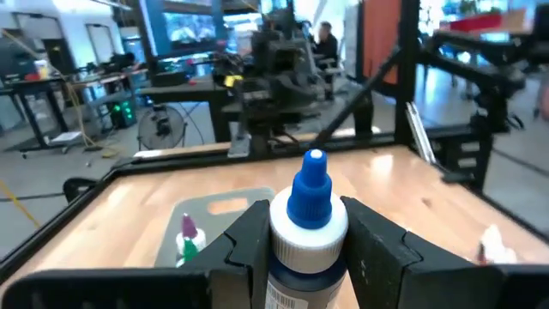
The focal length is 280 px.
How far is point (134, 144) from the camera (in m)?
3.85
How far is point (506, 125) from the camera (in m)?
0.70
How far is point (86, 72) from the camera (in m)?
4.45
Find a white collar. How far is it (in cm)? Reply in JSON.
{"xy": [285, 239], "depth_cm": 8.4}
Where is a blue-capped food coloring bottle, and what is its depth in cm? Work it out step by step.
Position in the image: (309, 215)
Endpoints: (270, 228), (346, 231)
Apparent size = √((346 − 270)² + (231 − 228)²) = 76 px
Real size ≈ 2.3 cm
Distance = focal length × real size ÷ apparent size = 280 × 2.3 ÷ 76 = 8.5 cm
